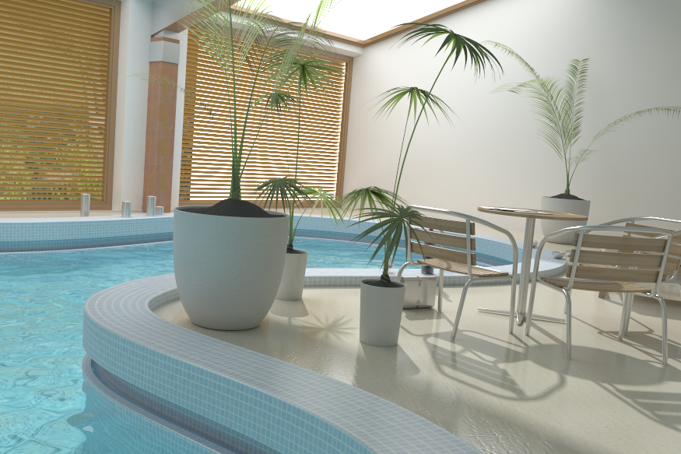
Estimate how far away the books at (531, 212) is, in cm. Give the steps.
Edge pixels: (512, 212), (556, 212)
Real size ≈ 28.6 cm
Size in pixels = 556 - 512 = 44 px
Focal length ≈ 690 px
Distance from the camera = focal length × real size / size in pixels = 690 × 28.6 / 44 = 448.5 cm
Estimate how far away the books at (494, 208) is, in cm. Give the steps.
Edge pixels: (477, 208), (508, 209)
Real size ≈ 20.9 cm
Size in pixels = √((508 - 477)² + (209 - 208)²) = 31 px
Distance from the camera = focal length × real size / size in pixels = 690 × 20.9 / 31 = 465.2 cm
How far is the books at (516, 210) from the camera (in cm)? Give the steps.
Edge pixels: (495, 209), (537, 212)
Real size ≈ 28.4 cm
Size in pixels = √((537 - 495)² + (212 - 209)²) = 42 px
Distance from the camera = focal length × real size / size in pixels = 690 × 28.4 / 42 = 466.6 cm
